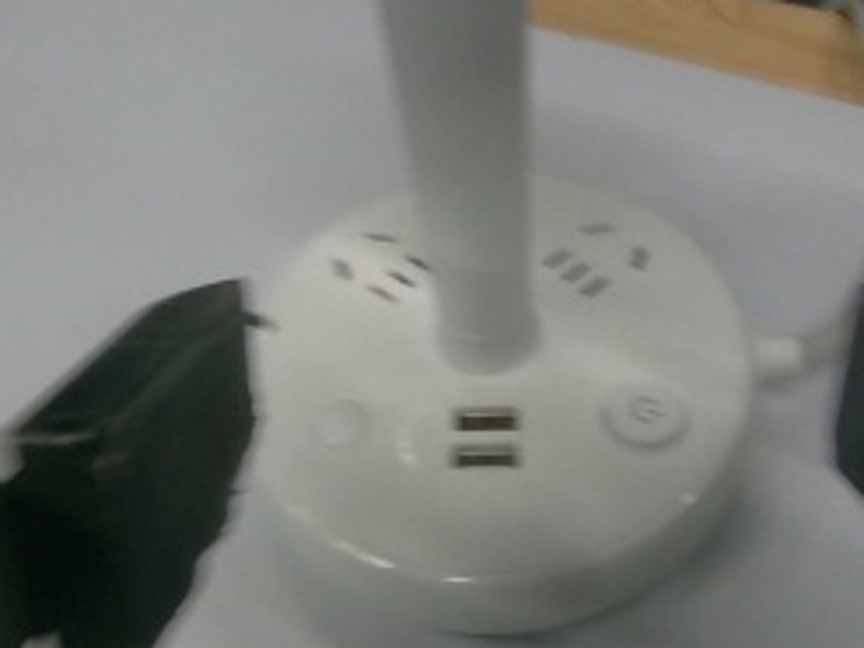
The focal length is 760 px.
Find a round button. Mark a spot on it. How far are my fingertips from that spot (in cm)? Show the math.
Where the fingertips would meet: at (527, 331), depth ≈ 11.2 cm
Round button: at (645, 418), depth ≈ 15.4 cm
Ahead = object depth - fingertip depth = 15.4 - 11.2 = 4.2 cm
Right of the fingertips ≈ 2.7 cm
Down from the fingertips ≈ 2.0 cm
Straight-line distance = √(ahead² + right² + down²) = √(4.2² + 2.7² + 2.0²) = 5.4 cm
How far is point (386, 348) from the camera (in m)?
0.172
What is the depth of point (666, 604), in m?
0.159
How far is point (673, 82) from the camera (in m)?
0.282
